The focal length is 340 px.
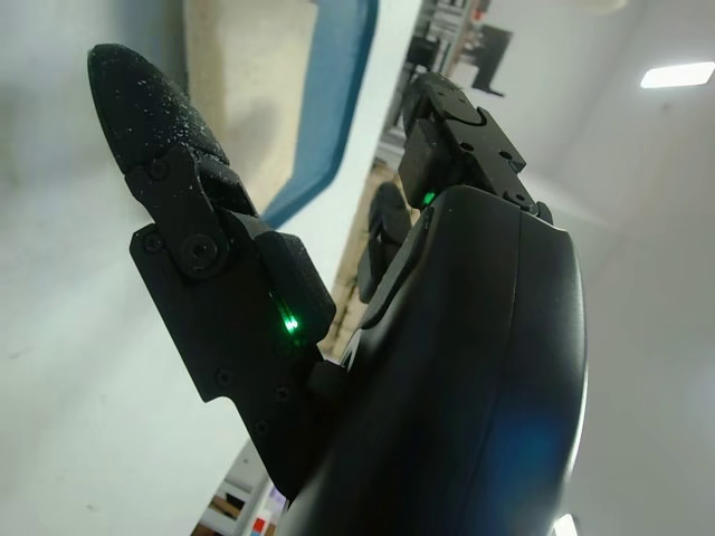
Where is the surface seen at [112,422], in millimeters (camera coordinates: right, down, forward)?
(-130, 89, 185)

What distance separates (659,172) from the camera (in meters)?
3.04

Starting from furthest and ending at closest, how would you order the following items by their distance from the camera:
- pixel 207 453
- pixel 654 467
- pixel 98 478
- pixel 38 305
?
pixel 654 467, pixel 207 453, pixel 98 478, pixel 38 305

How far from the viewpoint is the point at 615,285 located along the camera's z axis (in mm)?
3090

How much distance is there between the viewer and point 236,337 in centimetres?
6.7

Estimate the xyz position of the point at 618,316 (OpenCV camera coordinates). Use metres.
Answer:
(2.448, 0.488, 2.987)

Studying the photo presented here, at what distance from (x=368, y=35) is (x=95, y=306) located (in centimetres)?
30.6

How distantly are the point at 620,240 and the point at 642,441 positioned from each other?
1752 mm

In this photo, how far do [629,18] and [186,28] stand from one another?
4.54 m

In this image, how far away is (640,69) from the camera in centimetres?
310.0

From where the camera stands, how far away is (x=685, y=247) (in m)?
2.72

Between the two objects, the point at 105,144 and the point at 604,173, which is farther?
the point at 604,173

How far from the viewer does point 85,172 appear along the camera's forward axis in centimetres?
11.5

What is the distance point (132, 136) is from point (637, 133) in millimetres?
4502

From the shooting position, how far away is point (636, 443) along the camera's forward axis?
2609mm

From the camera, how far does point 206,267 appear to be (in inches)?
2.51

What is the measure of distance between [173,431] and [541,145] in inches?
153.90

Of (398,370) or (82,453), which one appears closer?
(398,370)

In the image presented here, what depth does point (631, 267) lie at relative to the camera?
9.892 ft

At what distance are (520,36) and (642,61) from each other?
48.78 inches

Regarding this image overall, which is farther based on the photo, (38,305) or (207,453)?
(207,453)

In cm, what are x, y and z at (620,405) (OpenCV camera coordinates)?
(231.2, 121.0, 278.0)

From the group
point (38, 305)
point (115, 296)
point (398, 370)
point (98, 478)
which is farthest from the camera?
point (98, 478)
